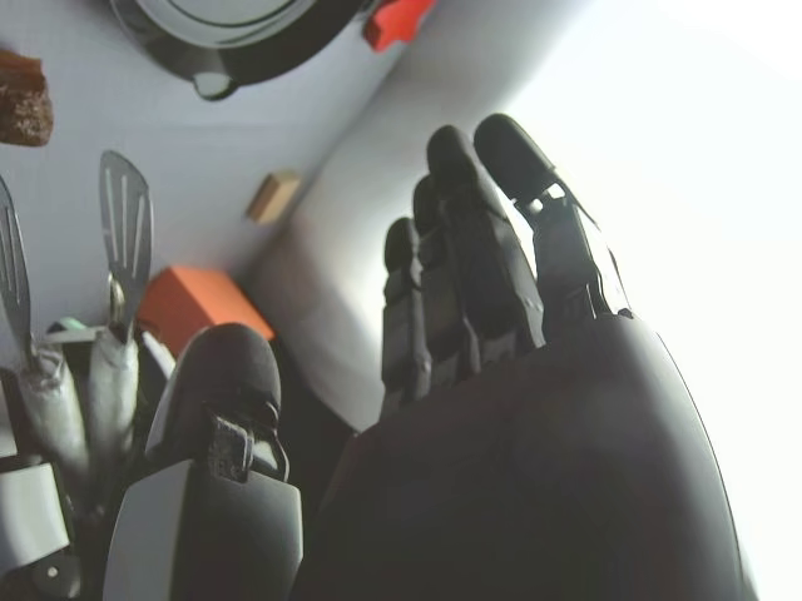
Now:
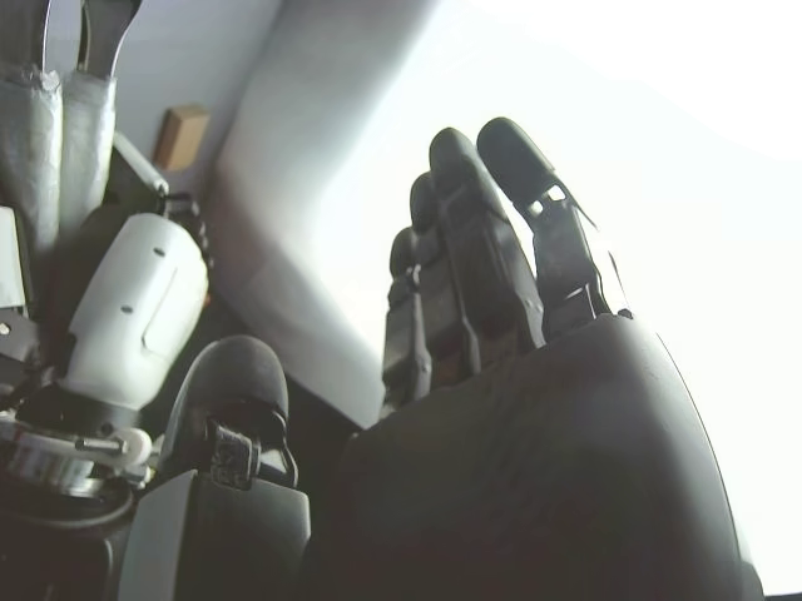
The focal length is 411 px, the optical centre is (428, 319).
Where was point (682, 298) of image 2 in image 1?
[711, 365]
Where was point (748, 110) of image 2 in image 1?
[778, 208]
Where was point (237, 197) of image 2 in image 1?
[306, 244]
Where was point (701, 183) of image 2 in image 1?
[732, 266]
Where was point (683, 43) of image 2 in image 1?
[722, 148]
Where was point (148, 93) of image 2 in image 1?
[258, 163]
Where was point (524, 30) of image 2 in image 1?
[582, 128]
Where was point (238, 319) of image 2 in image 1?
[288, 352]
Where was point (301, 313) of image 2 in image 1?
[349, 351]
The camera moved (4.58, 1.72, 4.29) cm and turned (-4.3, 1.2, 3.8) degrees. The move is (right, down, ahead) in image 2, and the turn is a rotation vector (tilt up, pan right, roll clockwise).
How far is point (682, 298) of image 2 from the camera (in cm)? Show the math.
In image 1: (711, 365)
Lens distortion: small
Without the rotation = (711, 365) rotated by (4.3, -1.2, -3.8) degrees = (699, 315)
Shift in x = 699 - 682 = 17 px
Pixels from centre = 699 - 428 = 271 px
Depth = (focal length * move right - pixels from centre * move ahead) / shift = (411 * 4.58 - 271 * 4.29) / 17 = (1882.38 - 1162.59) / 17 = 719.79 / 17 = 42.3 cm
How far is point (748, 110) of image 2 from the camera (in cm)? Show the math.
In image 1: (778, 208)
Lens distortion: small
Without the rotation = (778, 208) rotated by (4.3, -1.2, -3.8) degrees = (763, 153)
Shift in y = 153 - 110 = 43 px
Pixels from centre = 153 - 319 = -166 px
Depth = (focal length * move down - pixels from centre * move ahead) / shift = (411 * 1.72 - (-166) * 4.29) / 43 = (706.92 - (-712.14)) / 43 = 1419.06 / 43 = 33.0 cm
